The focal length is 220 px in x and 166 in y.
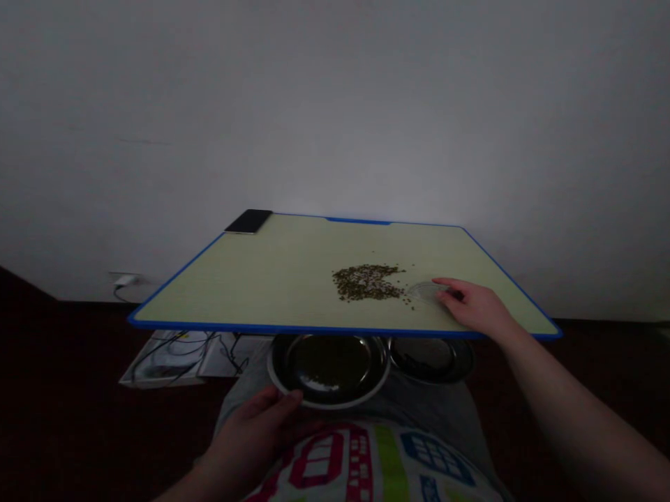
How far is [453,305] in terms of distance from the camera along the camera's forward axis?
0.313m

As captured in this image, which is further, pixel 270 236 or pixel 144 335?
pixel 144 335

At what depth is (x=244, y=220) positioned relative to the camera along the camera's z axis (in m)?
0.593

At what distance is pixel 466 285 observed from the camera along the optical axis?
1.035ft

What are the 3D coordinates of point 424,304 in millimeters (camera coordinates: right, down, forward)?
(151, 120, 360)

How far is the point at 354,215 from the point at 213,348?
0.813 meters

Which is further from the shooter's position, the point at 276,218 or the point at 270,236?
the point at 276,218

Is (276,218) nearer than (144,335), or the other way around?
(276,218)

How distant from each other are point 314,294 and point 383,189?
0.459 m

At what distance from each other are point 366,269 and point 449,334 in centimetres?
20.1

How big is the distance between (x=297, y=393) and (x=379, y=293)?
20.7cm

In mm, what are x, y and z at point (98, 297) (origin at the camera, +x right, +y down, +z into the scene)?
(-843, 225, 899)

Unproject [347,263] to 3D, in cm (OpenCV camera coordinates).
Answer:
(2.8, 3.3, 45.7)

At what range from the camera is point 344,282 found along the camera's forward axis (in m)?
0.399

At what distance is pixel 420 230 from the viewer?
1.962ft

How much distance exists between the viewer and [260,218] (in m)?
0.615

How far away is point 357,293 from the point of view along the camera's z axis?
0.376m

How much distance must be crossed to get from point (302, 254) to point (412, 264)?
0.782 feet

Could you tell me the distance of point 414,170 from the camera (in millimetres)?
612

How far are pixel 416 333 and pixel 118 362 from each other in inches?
49.86

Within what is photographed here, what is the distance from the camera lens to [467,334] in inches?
12.14
